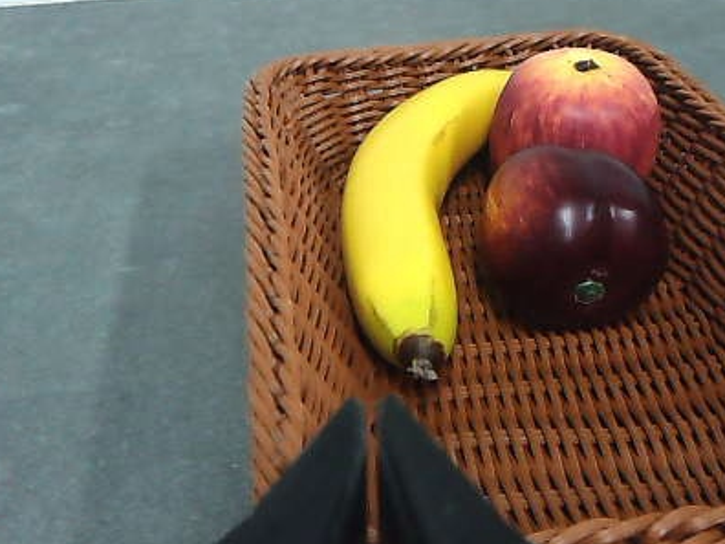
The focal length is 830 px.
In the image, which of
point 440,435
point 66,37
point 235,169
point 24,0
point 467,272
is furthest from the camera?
point 24,0

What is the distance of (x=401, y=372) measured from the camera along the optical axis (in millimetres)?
299

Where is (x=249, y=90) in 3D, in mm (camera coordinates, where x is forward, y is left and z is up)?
(385, 53, 85)

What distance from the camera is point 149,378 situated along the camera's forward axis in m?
0.32

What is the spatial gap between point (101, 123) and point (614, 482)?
376mm

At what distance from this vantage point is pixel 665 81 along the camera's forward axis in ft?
1.22

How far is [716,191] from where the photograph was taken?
0.32 meters

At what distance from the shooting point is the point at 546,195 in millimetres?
287

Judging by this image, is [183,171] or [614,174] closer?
[614,174]

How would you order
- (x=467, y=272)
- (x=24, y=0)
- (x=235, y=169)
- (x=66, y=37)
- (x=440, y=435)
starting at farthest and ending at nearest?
(x=24, y=0), (x=66, y=37), (x=235, y=169), (x=467, y=272), (x=440, y=435)

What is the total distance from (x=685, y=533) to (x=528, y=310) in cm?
12.7

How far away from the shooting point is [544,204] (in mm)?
286

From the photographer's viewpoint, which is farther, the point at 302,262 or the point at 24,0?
the point at 24,0

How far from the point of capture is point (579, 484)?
0.846ft

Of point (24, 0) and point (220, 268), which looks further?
point (24, 0)

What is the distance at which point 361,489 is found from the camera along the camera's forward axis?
0.350ft

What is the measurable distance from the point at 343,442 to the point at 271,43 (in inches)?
21.50

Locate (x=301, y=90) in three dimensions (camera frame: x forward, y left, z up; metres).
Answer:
(0.409, 0.031, 0.090)

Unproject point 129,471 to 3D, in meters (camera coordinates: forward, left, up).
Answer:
(0.281, 0.077, -0.066)

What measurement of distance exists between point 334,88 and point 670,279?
0.19 m

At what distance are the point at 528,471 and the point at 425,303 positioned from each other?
0.200 ft

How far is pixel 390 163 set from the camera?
0.34 m

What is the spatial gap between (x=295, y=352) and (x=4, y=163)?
0.31m
